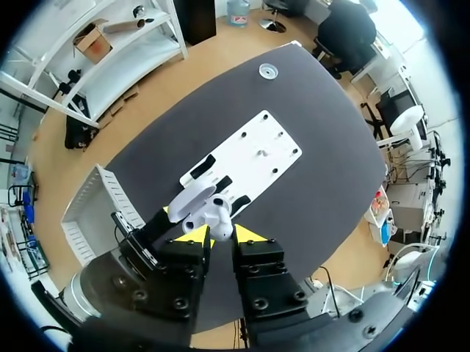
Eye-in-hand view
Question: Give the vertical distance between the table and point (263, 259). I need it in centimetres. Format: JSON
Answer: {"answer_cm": 30.7}

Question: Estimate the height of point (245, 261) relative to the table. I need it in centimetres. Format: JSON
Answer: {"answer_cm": 30.7}

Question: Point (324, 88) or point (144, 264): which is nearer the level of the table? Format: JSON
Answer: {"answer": "point (324, 88)"}

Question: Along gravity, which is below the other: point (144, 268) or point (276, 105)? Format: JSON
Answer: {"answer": "point (276, 105)"}

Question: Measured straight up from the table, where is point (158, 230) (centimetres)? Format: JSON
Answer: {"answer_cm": 23.5}

